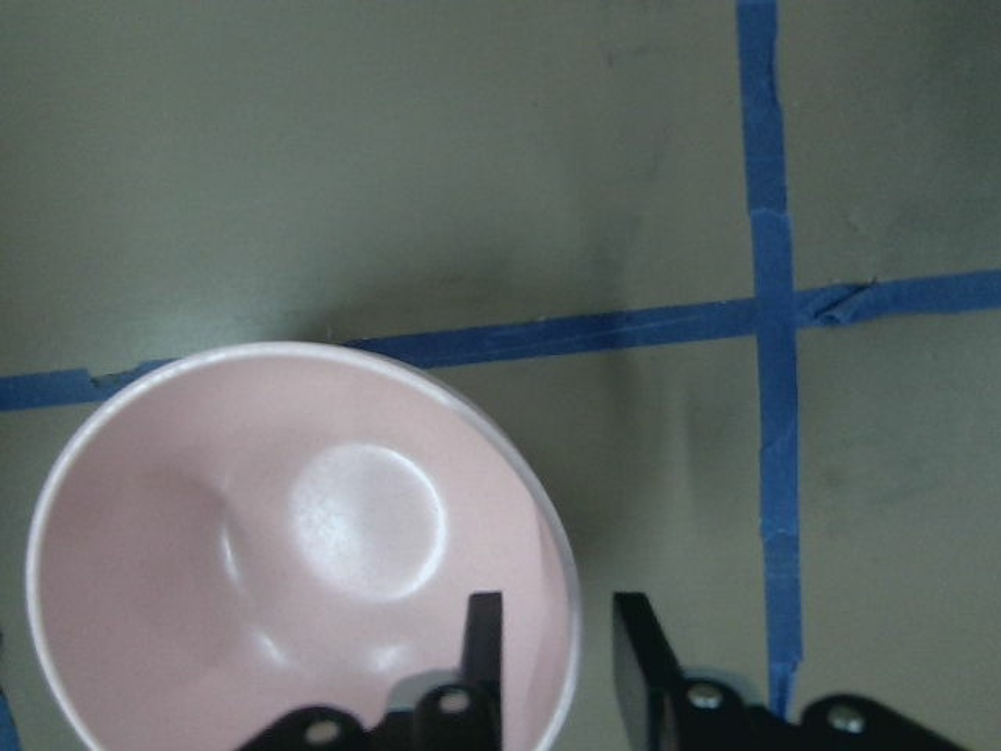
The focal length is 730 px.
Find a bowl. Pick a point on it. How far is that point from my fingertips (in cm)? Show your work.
Where the fingertips would meet: at (557, 639), depth: about 16.0 cm
Bowl: at (272, 523), depth: about 19.8 cm
Forward = object depth - fingertip depth = 19.8 - 16.0 = 3.8 cm
Right of the fingertips: about -7.5 cm
Down from the fingertips: about -1.8 cm
Distance = sqrt(forward^2 + right^2 + down^2) = sqrt(3.8^2 + (-7.5)^2 + (-1.8)^2) = 8.6 cm
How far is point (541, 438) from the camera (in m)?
0.203
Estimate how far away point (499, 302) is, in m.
0.197
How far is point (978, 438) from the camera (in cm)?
19.5
